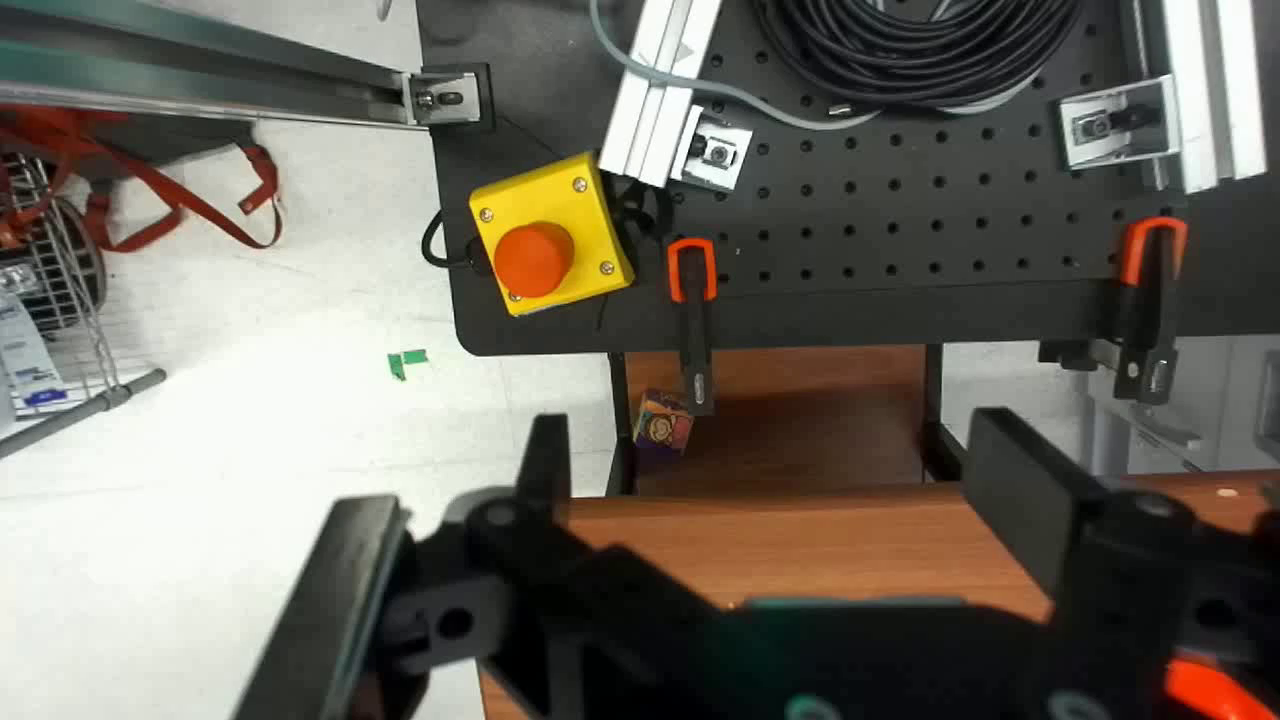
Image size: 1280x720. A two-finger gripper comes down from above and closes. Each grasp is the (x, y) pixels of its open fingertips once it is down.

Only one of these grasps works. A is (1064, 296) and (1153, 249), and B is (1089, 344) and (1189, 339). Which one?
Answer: B

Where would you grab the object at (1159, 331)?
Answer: [[1110, 310], [1183, 311]]

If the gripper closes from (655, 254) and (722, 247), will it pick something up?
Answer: No

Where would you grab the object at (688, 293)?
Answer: [[662, 326], [727, 320]]

